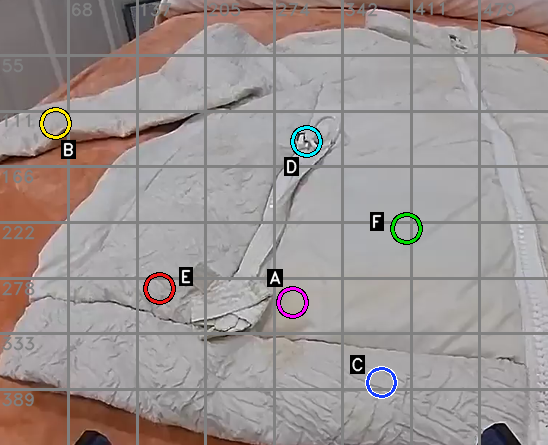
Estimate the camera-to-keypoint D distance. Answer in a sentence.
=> Seen from the camera, keypoint D lies at a depth of 336 millimetres.
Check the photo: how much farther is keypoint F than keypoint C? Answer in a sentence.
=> The camera's distance to keypoint F is greater than its distance to keypoint C by 62 millimetres.
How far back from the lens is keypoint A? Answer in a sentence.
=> In camera coordinates, keypoint A has a depth of 196 millimetres.
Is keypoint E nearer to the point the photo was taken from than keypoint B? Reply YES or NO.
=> YES
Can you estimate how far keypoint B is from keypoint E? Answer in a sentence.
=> The straight-line distance between keypoint E and keypoint B is 385 millimetres.
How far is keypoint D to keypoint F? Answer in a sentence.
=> The segment joining keypoint D and keypoint F has a length of 136 millimetres.
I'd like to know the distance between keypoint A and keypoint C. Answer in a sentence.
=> In the real scene, keypoint A and keypoint C are separated by 55 millimetres, point to point.
